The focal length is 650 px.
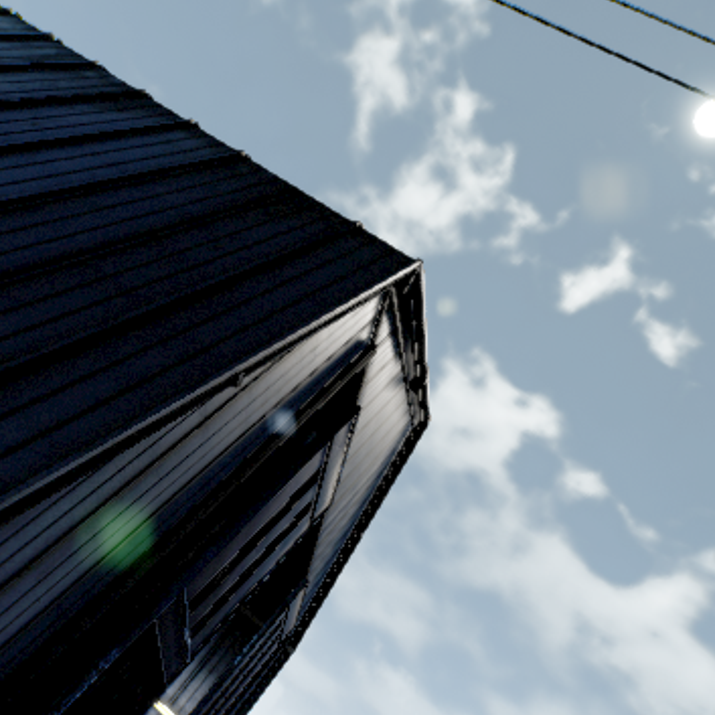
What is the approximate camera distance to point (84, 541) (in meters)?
8.20

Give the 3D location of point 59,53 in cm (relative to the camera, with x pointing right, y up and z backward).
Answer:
(-658, 664, -1434)

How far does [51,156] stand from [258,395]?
530 cm

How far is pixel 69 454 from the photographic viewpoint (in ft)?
21.4

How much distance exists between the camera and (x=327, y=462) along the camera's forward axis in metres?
15.3

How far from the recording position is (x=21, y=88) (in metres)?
12.4

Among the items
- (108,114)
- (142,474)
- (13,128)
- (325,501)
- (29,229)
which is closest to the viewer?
(142,474)

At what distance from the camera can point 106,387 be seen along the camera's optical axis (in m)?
7.33

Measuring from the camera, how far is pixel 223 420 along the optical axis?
962 centimetres

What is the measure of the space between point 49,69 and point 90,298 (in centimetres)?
783

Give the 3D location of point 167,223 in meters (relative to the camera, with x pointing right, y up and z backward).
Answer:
(-3.07, 2.12, -10.37)

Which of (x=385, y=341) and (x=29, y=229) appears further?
(x=385, y=341)

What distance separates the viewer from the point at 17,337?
24.6 ft

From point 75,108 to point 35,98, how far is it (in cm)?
71

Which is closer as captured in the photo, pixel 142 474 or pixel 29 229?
pixel 142 474

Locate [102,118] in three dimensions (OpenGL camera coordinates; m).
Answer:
(-4.95, 4.58, -12.54)

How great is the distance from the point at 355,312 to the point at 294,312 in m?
2.33

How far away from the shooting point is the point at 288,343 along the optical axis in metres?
8.99

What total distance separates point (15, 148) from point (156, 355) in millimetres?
5253

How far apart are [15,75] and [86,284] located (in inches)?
271

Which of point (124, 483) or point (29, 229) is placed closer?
point (124, 483)

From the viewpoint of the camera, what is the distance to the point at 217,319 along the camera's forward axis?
8903mm

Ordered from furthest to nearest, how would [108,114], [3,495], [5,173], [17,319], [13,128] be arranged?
[108,114] > [13,128] > [5,173] > [17,319] > [3,495]
